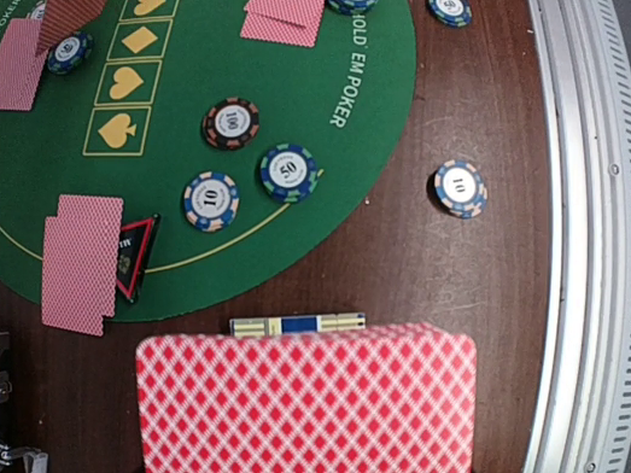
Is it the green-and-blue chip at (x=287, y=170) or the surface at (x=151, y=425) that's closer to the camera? surface at (x=151, y=425)
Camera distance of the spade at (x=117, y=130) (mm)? 298
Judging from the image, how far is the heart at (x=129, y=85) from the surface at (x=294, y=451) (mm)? 330
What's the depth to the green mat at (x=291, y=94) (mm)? 307
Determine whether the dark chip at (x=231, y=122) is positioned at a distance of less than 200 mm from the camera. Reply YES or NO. NO
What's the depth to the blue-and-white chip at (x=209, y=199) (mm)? 282
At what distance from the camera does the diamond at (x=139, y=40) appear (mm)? 311
